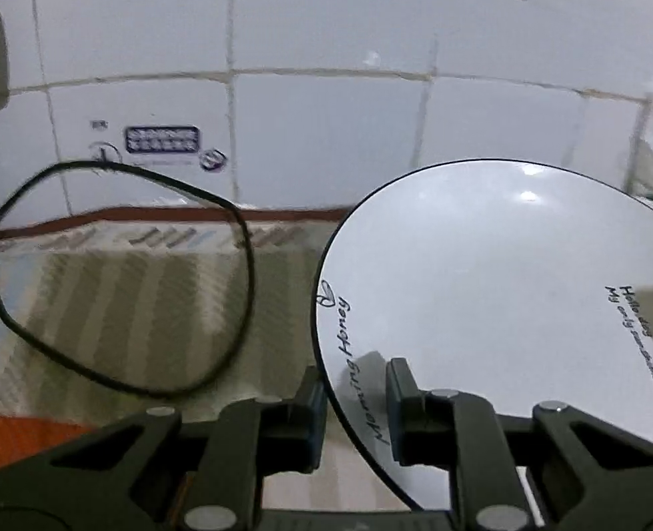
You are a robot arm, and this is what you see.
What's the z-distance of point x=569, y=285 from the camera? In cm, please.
20.8 cm
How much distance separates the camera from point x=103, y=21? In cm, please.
30.7 cm
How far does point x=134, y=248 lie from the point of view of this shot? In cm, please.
37.4 cm
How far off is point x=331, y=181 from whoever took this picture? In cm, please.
41.8 cm
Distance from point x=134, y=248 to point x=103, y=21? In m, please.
0.177 m
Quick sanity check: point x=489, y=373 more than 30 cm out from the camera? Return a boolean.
False
